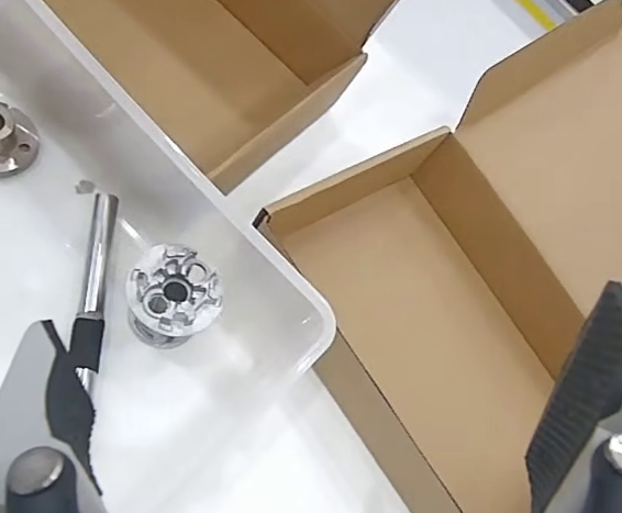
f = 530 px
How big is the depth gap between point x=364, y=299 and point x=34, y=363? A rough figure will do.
Depth difference is 313 mm.
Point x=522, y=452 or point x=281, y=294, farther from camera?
That's point x=522, y=452.
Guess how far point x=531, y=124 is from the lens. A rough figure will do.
Looks like 434 mm.
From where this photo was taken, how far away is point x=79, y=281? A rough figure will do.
Approximately 331 mm.
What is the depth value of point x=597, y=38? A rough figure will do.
Its depth is about 440 mm.
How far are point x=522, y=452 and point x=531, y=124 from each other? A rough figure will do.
I'd say 272 mm.
